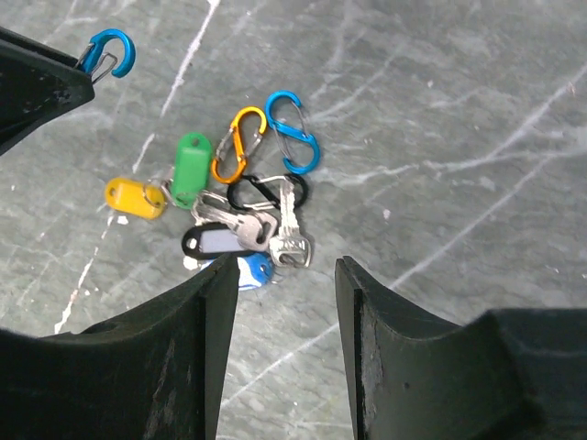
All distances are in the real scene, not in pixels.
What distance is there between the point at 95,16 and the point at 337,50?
182mm

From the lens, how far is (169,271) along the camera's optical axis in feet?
0.785

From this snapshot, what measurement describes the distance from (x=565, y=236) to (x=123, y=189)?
10.42 inches

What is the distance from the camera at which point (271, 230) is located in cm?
21.6

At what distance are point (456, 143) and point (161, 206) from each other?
18.4cm

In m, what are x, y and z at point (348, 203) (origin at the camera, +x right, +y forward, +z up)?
(0.028, 0.209, 0.008)

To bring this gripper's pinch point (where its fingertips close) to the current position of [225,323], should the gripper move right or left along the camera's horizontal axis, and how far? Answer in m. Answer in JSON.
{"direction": "left", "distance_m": 0.023}

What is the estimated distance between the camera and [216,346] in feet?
0.363

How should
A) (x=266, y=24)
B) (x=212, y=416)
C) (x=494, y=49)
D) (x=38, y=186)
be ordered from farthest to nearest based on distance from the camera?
(x=38, y=186) > (x=266, y=24) > (x=494, y=49) > (x=212, y=416)

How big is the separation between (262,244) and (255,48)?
123 mm

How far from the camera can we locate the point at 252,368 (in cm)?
22.3

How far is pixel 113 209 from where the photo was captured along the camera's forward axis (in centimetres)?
25.2

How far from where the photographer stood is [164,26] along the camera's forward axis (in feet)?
0.797

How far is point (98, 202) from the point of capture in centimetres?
25.5

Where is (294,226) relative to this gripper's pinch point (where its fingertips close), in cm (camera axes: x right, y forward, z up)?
(0.0, 6.2, 1.1)

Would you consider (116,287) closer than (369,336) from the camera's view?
No

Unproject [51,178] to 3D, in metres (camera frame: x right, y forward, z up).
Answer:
(-0.186, 0.267, 0.029)

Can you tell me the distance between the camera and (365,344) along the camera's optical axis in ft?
0.274

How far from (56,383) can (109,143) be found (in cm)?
24.6

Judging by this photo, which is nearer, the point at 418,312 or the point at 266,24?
the point at 418,312

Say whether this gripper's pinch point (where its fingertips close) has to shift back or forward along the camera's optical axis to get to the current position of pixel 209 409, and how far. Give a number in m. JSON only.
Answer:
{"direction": "back", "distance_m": 0.047}

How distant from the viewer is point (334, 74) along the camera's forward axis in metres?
0.212

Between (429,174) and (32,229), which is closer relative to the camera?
(429,174)

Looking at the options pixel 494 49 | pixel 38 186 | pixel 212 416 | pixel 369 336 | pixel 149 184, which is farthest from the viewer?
pixel 38 186

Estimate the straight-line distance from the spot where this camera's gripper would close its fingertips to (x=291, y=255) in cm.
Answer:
6.5

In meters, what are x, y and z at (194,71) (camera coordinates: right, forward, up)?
(-0.069, 0.236, 0.096)

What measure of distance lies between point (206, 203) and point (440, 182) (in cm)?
14.1
